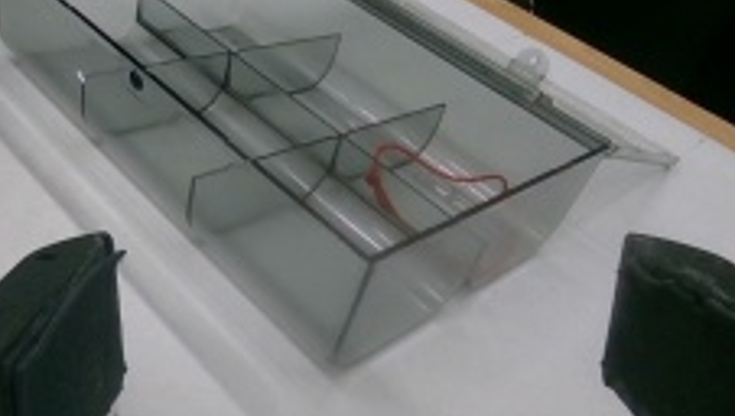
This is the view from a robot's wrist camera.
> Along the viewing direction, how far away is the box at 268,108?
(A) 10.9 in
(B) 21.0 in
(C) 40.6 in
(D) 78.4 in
(A)
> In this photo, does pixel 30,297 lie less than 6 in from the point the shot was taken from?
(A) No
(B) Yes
(B)
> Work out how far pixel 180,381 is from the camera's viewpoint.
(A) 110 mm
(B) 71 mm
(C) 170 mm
(C)
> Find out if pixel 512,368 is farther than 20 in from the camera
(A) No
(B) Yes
(A)
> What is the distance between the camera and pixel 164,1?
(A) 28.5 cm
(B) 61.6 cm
(A)
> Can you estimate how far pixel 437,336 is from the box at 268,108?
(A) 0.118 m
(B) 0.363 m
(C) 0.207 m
(A)
